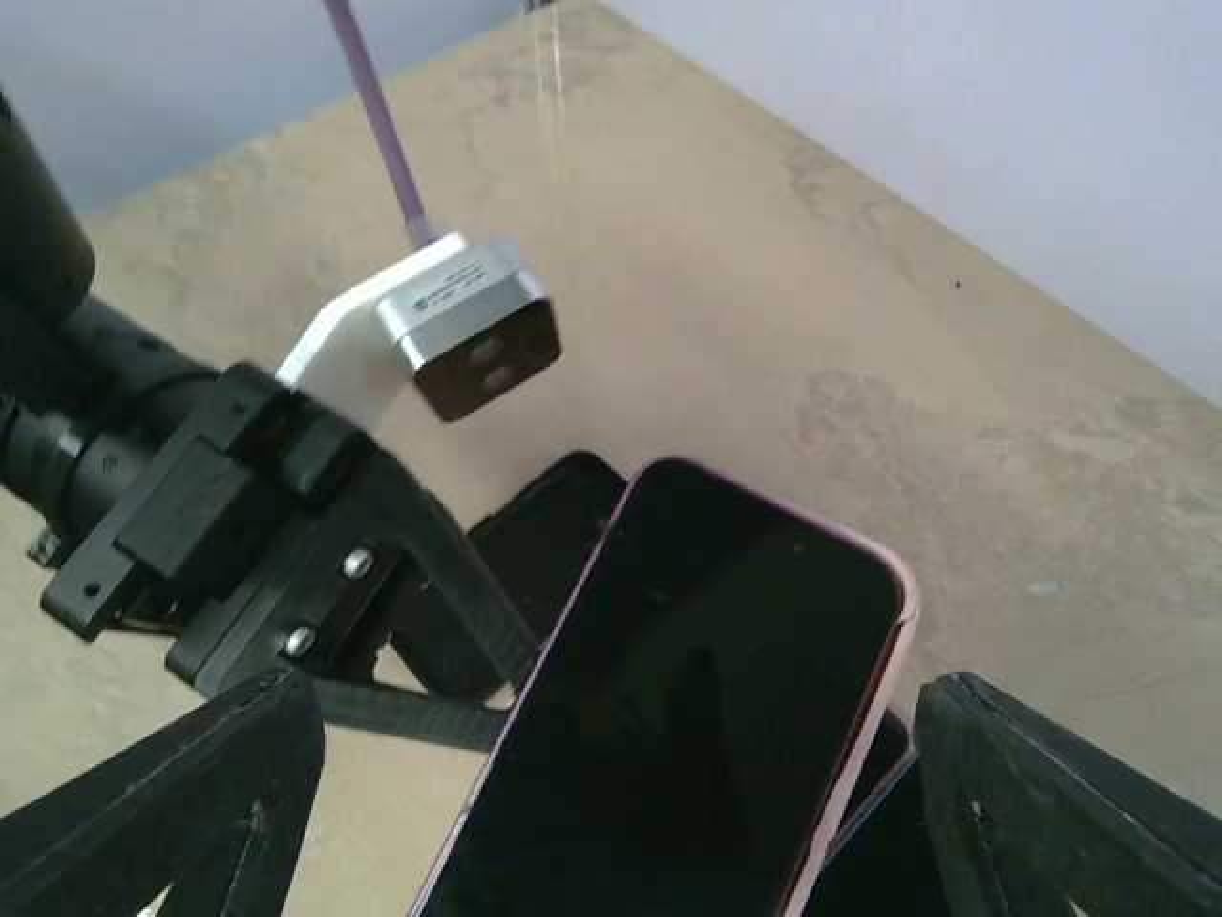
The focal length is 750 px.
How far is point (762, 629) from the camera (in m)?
0.171
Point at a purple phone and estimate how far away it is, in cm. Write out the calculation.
Location: (673, 768)
Edges: (533, 673), (837, 825)
Span in the image = sqrt((837 - 533)**2 + (825 - 673)**2) = 340 px
True span ~ 7.4 cm
Depth = focal length * true span / span in the image = 750 * 7.4 / 340 = 16.3 cm
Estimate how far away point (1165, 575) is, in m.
0.406
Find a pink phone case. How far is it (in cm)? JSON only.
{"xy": [875, 698], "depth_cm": 16.8}
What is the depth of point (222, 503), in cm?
15.1
